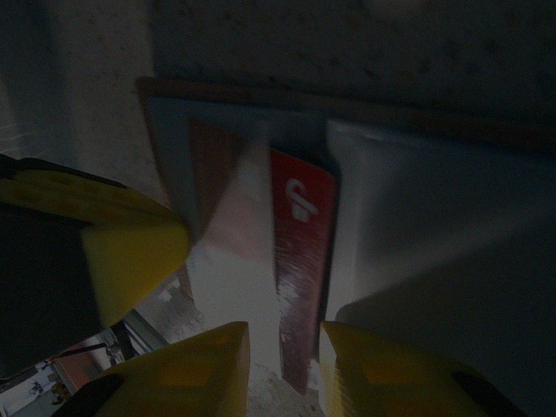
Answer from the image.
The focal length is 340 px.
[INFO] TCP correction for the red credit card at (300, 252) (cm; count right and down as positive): [0.4, -2.0]
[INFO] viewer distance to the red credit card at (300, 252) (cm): 9.6
